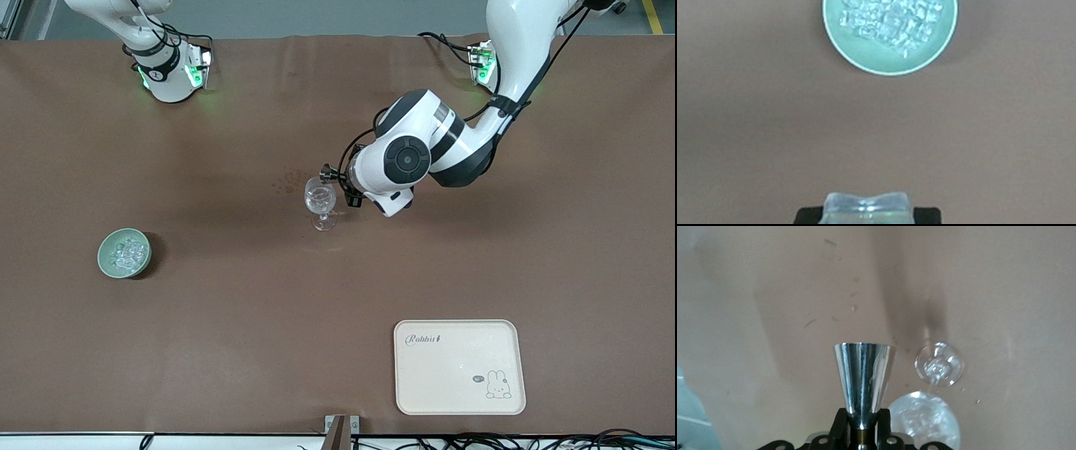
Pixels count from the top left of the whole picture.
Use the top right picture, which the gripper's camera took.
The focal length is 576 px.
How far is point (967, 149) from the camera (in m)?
0.645
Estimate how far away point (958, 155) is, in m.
0.647
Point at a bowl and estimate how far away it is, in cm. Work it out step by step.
Location: (848, 43)
Edges: (821, 8), (958, 8)
Size in the image = 958 - 821 = 137 px
Actual size ~ 13.7 cm
Depth = focal length * actual size / size in the image = 576 * 13.7 / 137 = 57.6 cm
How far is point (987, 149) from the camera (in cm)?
64.5
